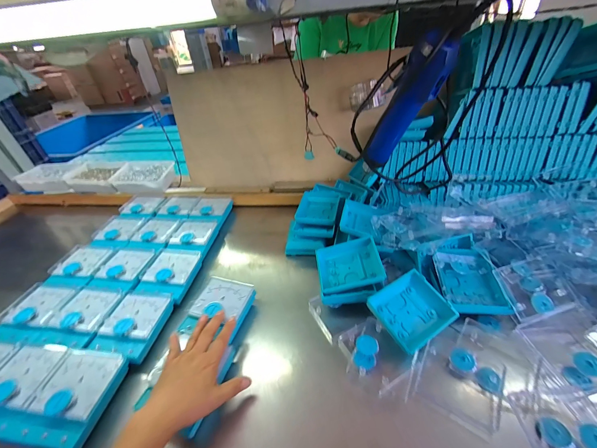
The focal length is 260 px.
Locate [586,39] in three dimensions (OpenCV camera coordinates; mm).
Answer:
(534, -342, 488)

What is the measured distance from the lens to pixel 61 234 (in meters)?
1.054

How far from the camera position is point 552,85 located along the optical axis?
1.649ft

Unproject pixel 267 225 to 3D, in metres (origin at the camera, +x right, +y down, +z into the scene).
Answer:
(-0.082, 0.003, 0.700)

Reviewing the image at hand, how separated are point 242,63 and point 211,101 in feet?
0.448

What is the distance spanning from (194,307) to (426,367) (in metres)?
0.394

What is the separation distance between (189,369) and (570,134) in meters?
0.796

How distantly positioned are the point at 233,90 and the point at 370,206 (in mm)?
478

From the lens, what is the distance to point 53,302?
50.7cm

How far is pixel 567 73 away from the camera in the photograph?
50.2cm

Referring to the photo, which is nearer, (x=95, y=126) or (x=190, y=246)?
(x=190, y=246)

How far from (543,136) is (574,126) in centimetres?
4.8

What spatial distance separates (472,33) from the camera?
1.762ft

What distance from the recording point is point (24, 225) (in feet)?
2.981

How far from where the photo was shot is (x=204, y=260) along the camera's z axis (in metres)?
0.607

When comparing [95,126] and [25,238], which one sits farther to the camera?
[95,126]

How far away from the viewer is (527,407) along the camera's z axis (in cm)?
34.6

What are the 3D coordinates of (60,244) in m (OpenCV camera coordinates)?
(-0.943, 0.080, 1.043)

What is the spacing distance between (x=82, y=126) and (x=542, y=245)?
232.2cm

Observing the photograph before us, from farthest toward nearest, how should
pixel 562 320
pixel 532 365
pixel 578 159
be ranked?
1. pixel 578 159
2. pixel 562 320
3. pixel 532 365

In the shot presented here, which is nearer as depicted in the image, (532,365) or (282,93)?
(532,365)

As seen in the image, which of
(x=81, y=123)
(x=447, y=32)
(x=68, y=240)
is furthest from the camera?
(x=81, y=123)

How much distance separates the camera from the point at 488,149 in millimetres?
561
